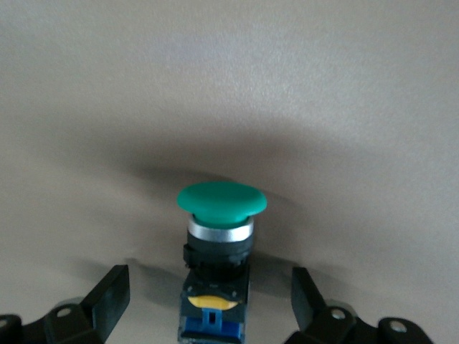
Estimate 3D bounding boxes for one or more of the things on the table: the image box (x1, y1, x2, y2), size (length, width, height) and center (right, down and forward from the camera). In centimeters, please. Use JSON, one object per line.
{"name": "green push button switch", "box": [177, 181, 267, 229], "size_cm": [3.7, 1.7, 3.0], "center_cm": [-0.3, 1.3, 12.7]}

